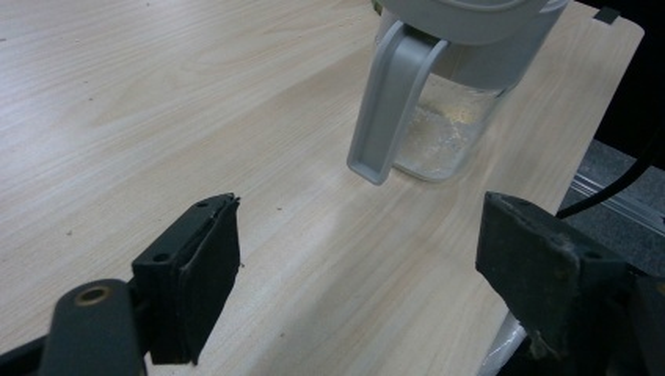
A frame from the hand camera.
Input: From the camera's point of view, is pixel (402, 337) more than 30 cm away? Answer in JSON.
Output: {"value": false}
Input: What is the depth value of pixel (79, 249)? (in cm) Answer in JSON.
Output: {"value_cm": 15}
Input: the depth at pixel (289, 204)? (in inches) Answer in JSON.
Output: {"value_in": 7}
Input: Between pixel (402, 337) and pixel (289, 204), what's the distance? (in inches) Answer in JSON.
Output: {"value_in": 3}
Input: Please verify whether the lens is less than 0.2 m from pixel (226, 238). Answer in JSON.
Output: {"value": true}
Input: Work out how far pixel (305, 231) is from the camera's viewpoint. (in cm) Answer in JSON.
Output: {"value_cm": 17}
